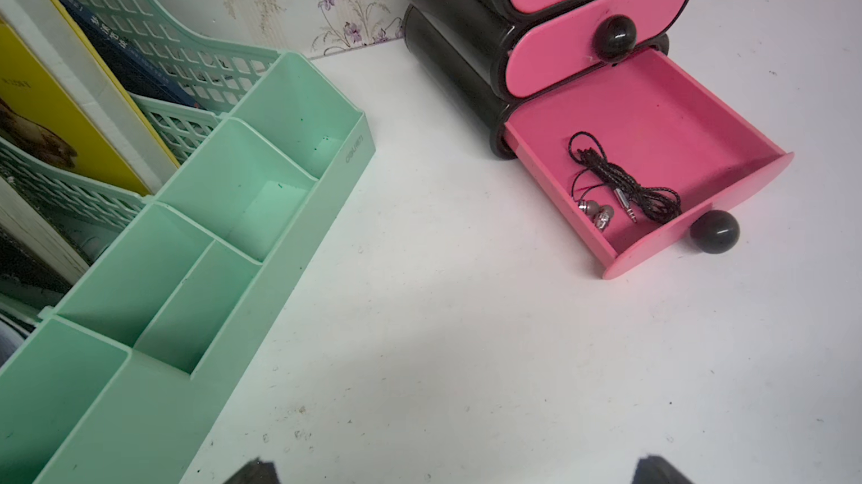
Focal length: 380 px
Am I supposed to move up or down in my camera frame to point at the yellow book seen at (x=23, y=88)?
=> Up
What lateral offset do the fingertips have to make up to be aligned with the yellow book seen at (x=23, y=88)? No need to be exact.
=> Left: 298 mm
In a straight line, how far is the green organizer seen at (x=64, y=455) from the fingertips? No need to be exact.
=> 197 mm
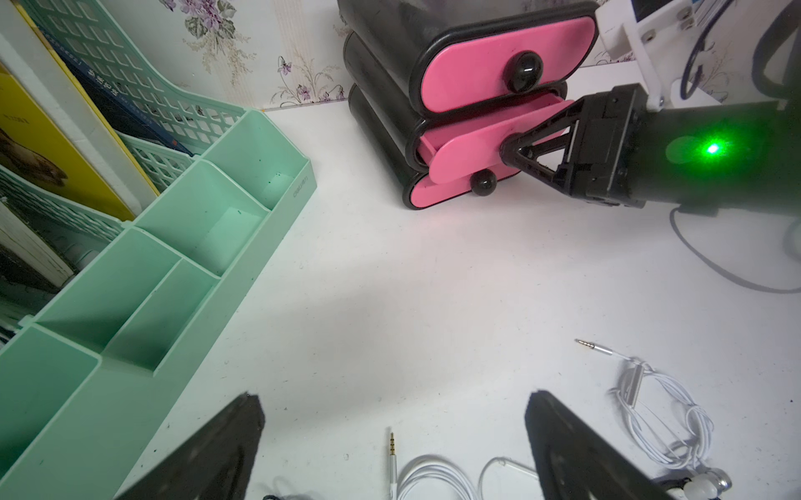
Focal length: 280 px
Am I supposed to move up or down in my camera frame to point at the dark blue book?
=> Up
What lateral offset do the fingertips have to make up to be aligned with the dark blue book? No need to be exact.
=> Left: 284 mm
